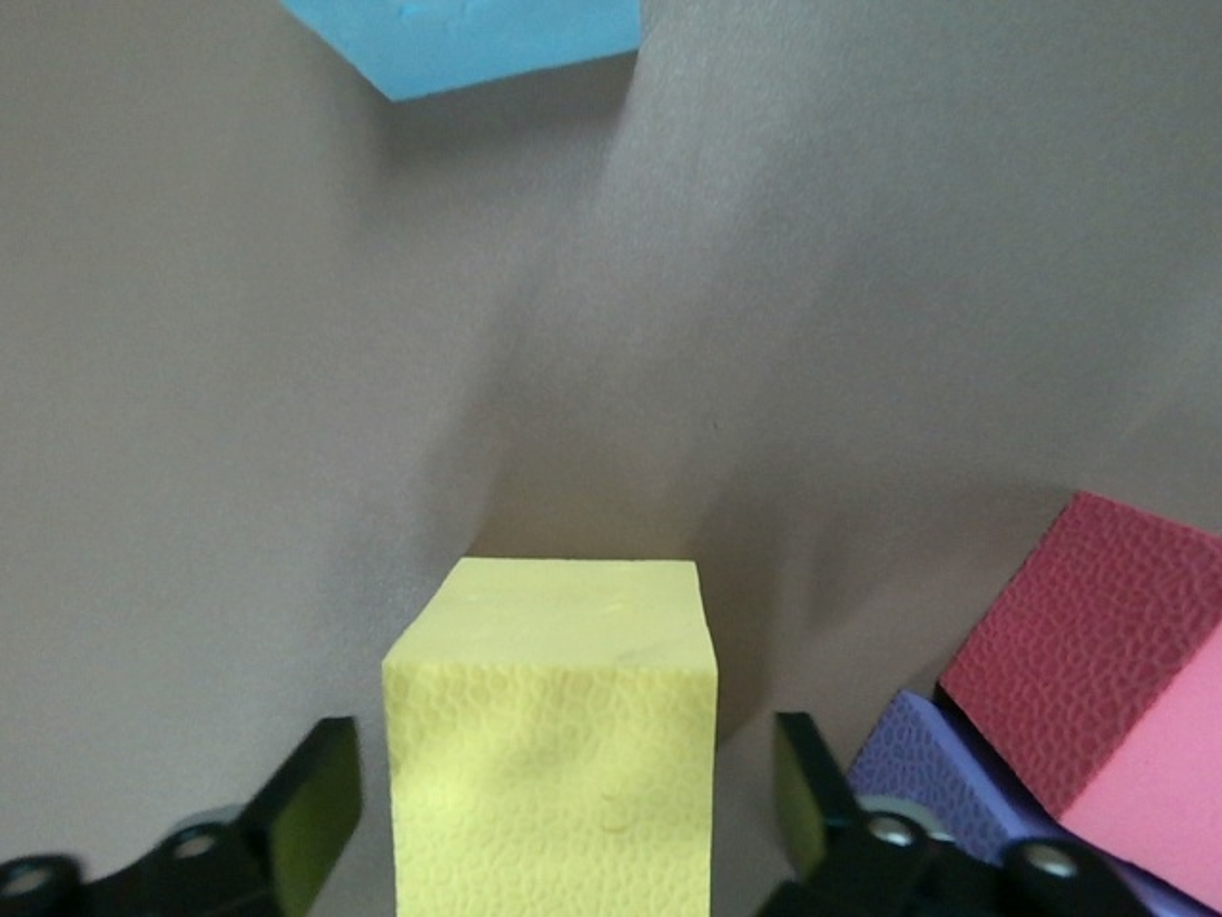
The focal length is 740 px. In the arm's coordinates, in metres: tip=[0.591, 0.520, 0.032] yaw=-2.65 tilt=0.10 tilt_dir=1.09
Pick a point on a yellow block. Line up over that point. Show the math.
Yellow block: at (556, 767)
Spot straight below the gripper: (566, 730)
Error right in the image ≈ 0.002 m
Error up in the image ≈ 0.010 m, ignoring height (the point only appears below the landing spot because of the viewpoint)
Image right, in the arm's axes = (cos(yaw), sin(yaw)) = (cos(-2.65), sin(-2.65)) = (-0.882, -0.472)
Image up, in the arm's axes = (-sin(yaw), cos(yaw)) = (0.472, -0.882)
Move = error right × image right + error up × image up = 0.002 × (-0.882, -0.472) + 0.010 × (0.472, -0.882) = (0.003, -0.010) m
Goal = tip + move = (0.591, 0.520) + (0.003, -0.010) = (0.594, 0.510) m
Length of the move = √(0.003² + (-0.010)²) = 0.010 m
Lined up already (within 0.02 m)? 0.010 < 0.02, so yes
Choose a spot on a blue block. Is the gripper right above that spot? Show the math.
Blue block: at (480, 39)
Spot straight below the gripper: (566, 730)
Error right in the image ≈ -0.014 m
Error up in the image ≈ 0.145 m
Image right, in the arm's axes = (cos(yaw), sin(yaw)) = (cos(-2.65), sin(-2.65)) = (-0.882, -0.472)
Image up, in the arm's axes = (-sin(yaw), cos(yaw)) = (0.472, -0.882)
Move = error right × image right + error up × image up = -0.014 × (-0.882, -0.472) + 0.145 × (0.472, -0.882) = (0.081, -0.121) m
Goal = tip + move = (0.591, 0.520) + (0.081, -0.121) = (0.672, 0.399) m
Length of the move = √(0.081² + (-0.121)²) = 0.146 m
Lined up (within 0.02 m)? 0.146 ≥ 0.02, so no
